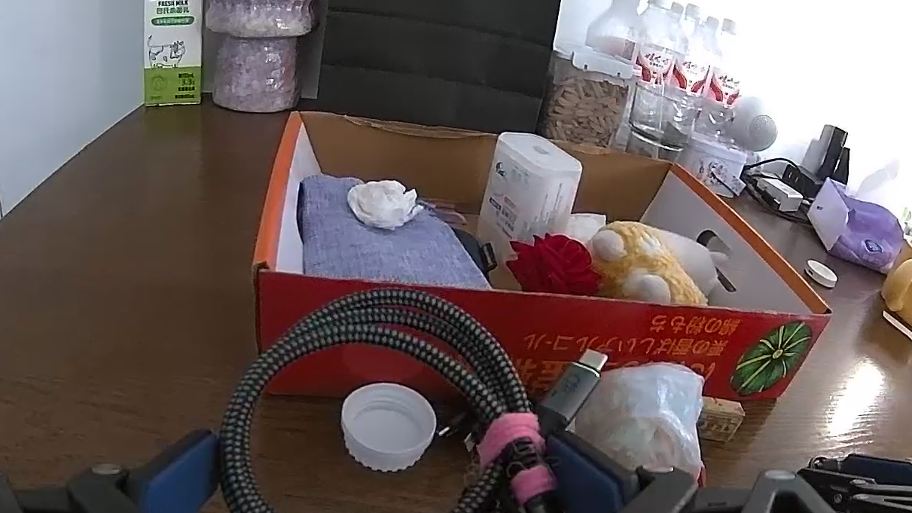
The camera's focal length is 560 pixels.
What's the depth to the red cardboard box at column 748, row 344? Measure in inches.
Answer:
10.4 inches.
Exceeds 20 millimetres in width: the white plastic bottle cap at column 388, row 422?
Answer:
Yep.
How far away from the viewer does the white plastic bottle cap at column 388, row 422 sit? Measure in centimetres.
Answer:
24.0 centimetres.
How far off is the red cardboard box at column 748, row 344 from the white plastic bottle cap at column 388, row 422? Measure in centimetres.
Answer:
20.3 centimetres.
